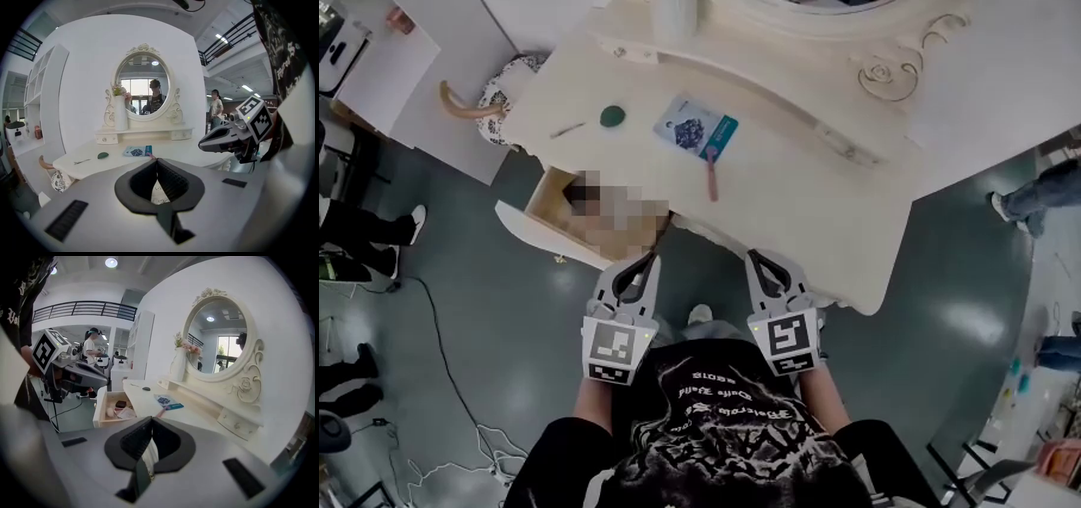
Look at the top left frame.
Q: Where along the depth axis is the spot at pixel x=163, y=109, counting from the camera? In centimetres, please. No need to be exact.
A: 60 cm
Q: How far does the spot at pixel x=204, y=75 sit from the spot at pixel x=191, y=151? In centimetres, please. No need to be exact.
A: 324 cm
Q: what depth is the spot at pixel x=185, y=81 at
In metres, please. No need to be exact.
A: 0.61 m
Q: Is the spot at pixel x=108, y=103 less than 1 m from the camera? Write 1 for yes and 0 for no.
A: 1
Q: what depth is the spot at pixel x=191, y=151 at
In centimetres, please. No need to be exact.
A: 36 cm
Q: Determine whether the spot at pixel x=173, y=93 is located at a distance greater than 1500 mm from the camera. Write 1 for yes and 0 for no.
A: 0
